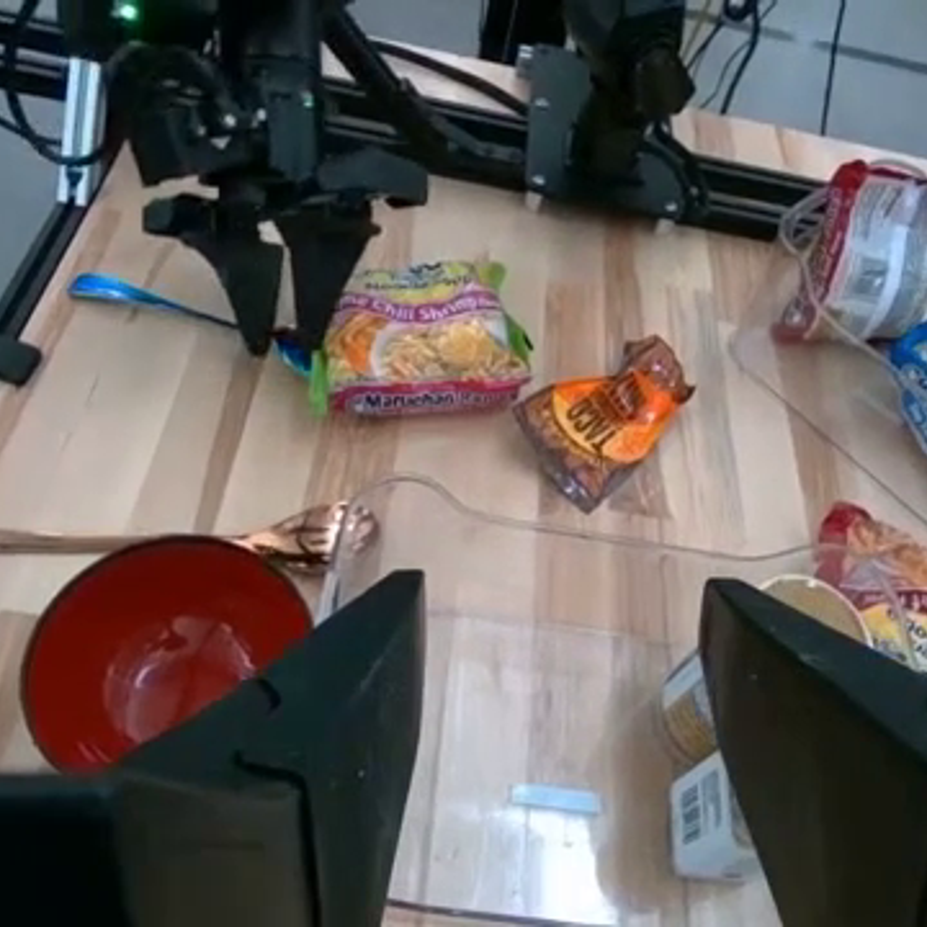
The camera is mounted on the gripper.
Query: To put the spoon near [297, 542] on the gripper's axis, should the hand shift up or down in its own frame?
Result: Down.
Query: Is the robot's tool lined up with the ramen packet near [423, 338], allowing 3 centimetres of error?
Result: No.
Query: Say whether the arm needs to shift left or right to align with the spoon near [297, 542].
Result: Left.
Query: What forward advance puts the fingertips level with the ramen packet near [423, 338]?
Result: 404 millimetres.
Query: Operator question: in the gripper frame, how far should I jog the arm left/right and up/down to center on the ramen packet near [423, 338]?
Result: Left 51 millimetres; down 49 millimetres.
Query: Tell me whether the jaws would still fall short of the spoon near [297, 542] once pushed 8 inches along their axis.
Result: Yes.
